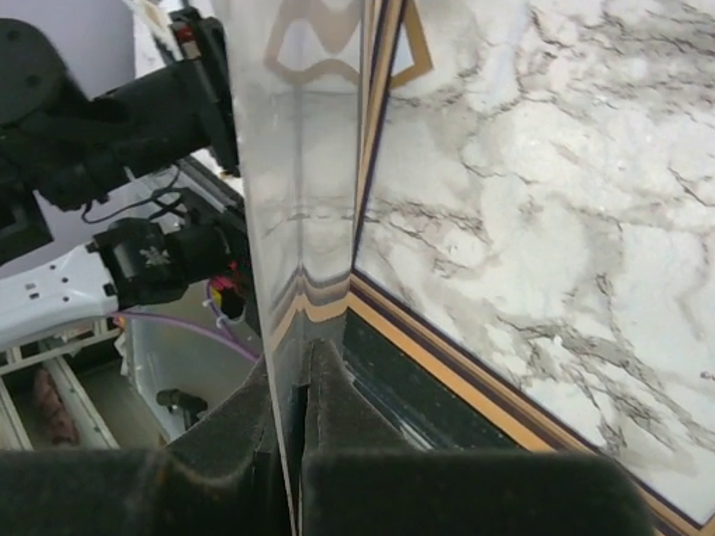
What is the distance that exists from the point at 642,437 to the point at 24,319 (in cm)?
49.3

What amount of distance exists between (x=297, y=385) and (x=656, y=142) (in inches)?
10.13

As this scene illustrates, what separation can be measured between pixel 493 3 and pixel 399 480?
346 millimetres

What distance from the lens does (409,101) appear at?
1.279 ft

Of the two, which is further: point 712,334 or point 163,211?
point 163,211

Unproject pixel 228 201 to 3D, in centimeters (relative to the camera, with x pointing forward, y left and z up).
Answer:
(61.4, 14.6, 7.5)

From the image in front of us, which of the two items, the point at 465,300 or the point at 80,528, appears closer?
the point at 80,528

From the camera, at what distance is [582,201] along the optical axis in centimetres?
32.1

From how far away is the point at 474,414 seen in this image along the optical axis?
43.0 centimetres

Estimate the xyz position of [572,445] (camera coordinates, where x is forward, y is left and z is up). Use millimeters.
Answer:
(362, -139, -115)

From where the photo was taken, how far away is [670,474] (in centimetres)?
32.6

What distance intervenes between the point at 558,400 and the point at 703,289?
0.120 m

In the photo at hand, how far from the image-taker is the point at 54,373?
8.756ft

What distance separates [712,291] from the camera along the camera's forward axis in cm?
28.4

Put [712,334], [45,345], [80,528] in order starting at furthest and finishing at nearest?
[45,345]
[712,334]
[80,528]

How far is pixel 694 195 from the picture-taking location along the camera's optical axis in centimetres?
27.8

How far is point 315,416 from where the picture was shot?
8.8cm

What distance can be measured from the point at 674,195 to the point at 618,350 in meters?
0.096

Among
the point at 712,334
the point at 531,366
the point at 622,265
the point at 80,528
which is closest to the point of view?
the point at 80,528

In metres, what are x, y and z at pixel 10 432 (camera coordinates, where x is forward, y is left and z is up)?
(2.300, 1.514, -0.720)

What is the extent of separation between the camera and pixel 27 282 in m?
0.489

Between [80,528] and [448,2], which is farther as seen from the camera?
[448,2]

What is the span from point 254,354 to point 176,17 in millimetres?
410
